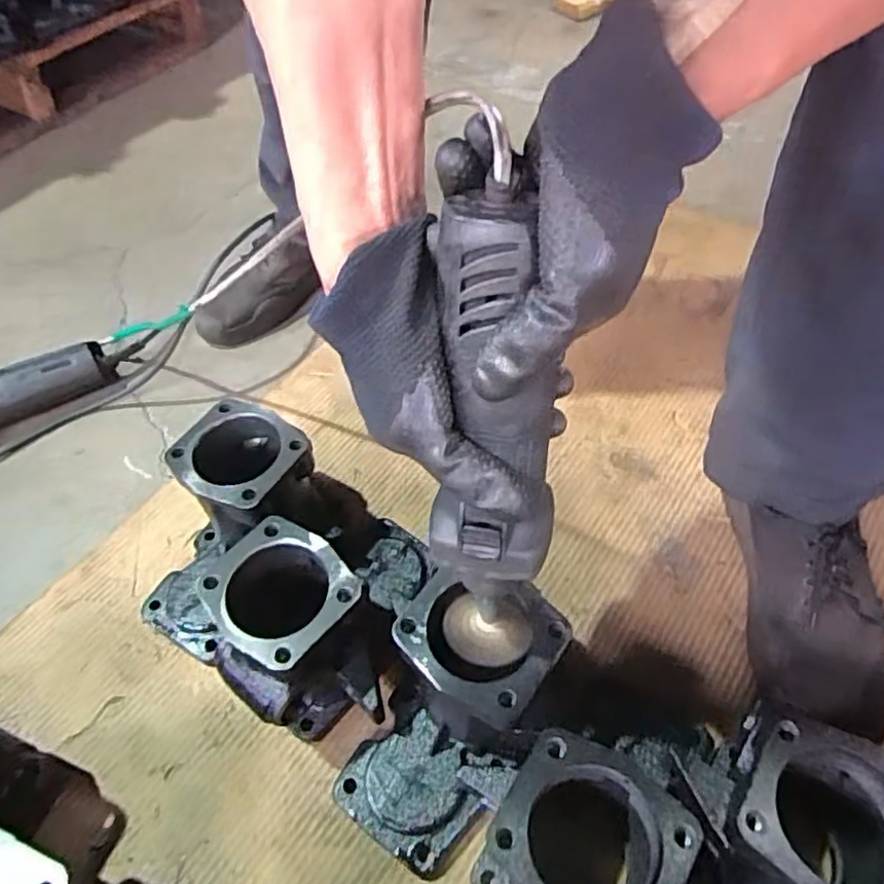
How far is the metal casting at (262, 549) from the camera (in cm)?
56.5
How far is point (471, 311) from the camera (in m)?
0.328
